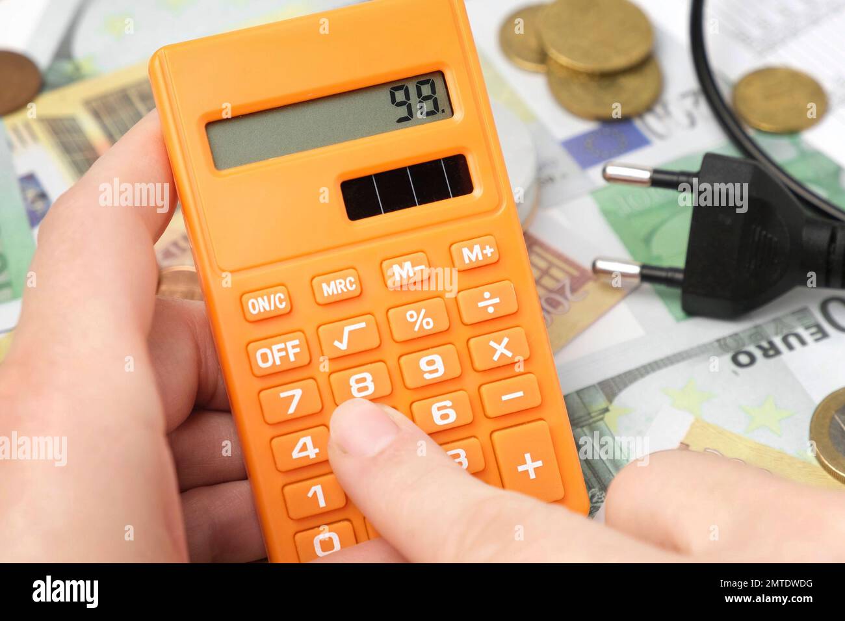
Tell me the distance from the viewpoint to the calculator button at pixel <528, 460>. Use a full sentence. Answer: The calculator button at pixel <528, 460> lies at roughly 21.8 cm from the camera.
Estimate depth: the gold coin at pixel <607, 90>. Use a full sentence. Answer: The gold coin at pixel <607, 90> has a depth from the camera of 29.2 cm.
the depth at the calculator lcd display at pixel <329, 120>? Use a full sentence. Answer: The range from the camera to the calculator lcd display at pixel <329, 120> is 22.5 cm.
